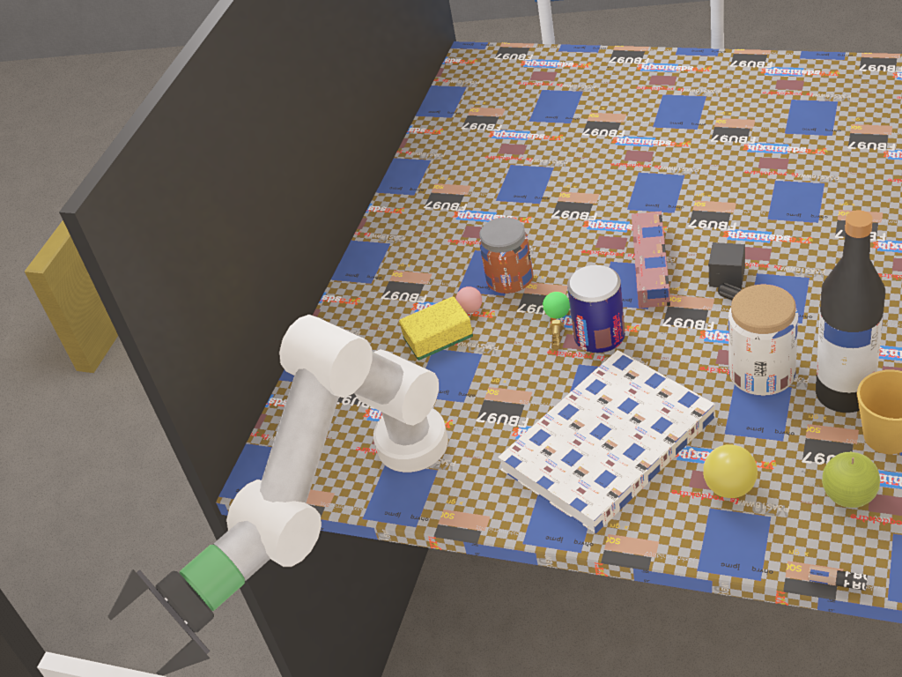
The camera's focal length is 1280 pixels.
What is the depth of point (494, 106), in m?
2.307
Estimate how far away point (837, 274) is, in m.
1.557
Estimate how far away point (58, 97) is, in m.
4.143
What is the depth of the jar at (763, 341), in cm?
173.8
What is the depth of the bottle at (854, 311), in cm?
152.4
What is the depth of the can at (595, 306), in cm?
183.3
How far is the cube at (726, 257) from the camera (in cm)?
187.1
